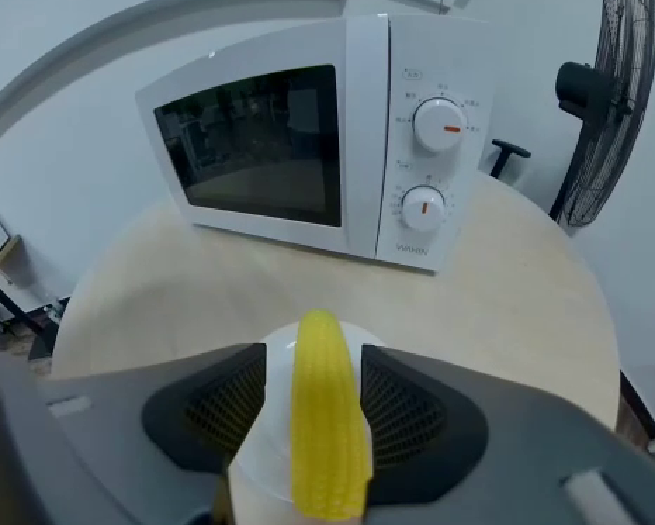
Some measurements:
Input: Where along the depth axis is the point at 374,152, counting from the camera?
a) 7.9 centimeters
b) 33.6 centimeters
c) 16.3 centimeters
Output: c
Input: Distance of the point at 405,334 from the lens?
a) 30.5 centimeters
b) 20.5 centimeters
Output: b
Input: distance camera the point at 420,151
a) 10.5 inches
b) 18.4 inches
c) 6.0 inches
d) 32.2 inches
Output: c
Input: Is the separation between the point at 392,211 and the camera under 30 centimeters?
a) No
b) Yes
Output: b
